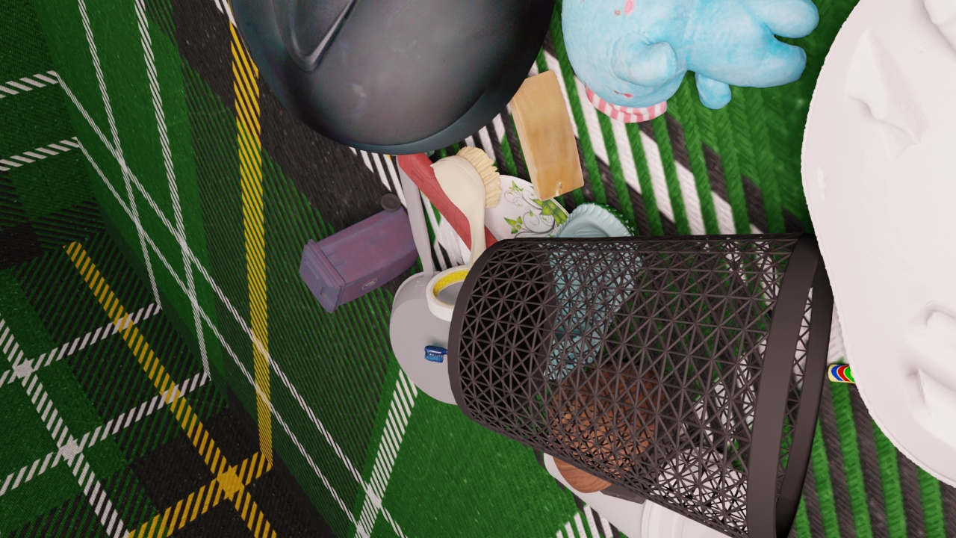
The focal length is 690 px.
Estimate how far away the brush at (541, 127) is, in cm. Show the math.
Edge pixels: (529, 77), (564, 194)
Real size across the view ≈ 11.8 cm
Size in pixels = √((564 - 529)² + (194 - 77)²) = 122 px
Distance = focal length · real size / size in pixels = 690 · 11.8 / 122 = 66.7 cm
